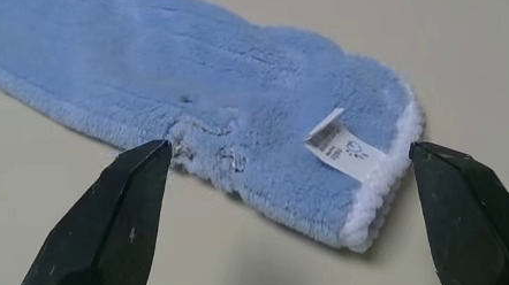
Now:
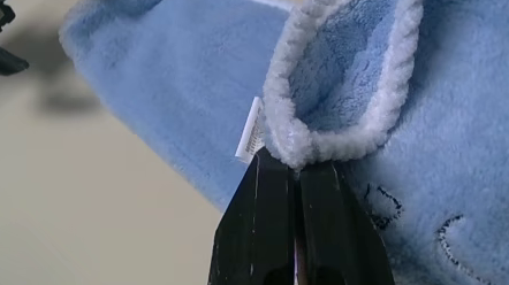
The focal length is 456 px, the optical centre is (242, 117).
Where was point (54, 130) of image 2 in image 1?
out of view
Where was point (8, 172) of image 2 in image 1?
out of view
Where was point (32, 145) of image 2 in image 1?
out of view
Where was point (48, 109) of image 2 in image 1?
out of view
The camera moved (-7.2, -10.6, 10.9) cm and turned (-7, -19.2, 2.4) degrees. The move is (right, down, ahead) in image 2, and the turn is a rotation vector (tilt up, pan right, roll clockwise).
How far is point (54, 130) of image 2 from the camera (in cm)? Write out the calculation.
Match in image 1: out of view, so can't triangulate
Estimated depth ~ 30.6 cm
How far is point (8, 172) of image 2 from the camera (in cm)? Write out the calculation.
Match in image 1: out of view, so can't triangulate
Estimated depth ~ 29.4 cm
